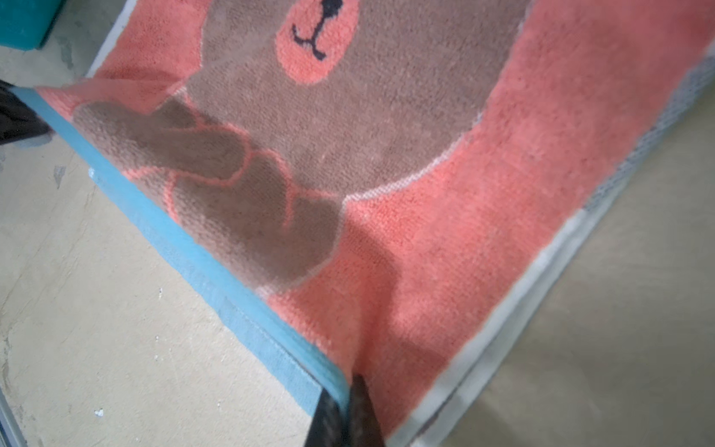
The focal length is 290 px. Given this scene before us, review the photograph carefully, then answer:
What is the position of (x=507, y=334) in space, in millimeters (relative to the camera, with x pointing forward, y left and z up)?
(101, -51, -35)

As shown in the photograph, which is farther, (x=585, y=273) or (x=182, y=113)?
(x=182, y=113)

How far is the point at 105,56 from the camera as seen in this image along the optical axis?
16.0cm

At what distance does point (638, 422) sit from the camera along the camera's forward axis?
0.089 m

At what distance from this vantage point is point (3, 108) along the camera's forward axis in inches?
4.86

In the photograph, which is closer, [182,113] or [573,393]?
[573,393]

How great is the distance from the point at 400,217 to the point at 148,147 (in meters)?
0.101

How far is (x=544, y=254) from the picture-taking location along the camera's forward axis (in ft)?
0.313

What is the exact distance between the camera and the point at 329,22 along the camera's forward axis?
4.83 inches

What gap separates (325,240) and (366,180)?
0.086 ft

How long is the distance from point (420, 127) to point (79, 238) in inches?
9.64

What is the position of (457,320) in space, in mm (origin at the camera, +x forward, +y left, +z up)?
(100, -34, -31)

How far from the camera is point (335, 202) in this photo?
0.370ft

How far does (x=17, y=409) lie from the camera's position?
0.695 ft

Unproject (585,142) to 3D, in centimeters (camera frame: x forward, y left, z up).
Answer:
(9.1, -6.8, 2.3)

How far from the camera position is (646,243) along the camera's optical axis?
9.2 cm

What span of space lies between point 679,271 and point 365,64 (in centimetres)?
11.9

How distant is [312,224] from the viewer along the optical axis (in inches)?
4.32

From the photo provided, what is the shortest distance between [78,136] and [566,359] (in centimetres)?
19.3

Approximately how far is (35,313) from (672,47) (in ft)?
1.249

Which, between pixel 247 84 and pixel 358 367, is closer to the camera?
pixel 358 367
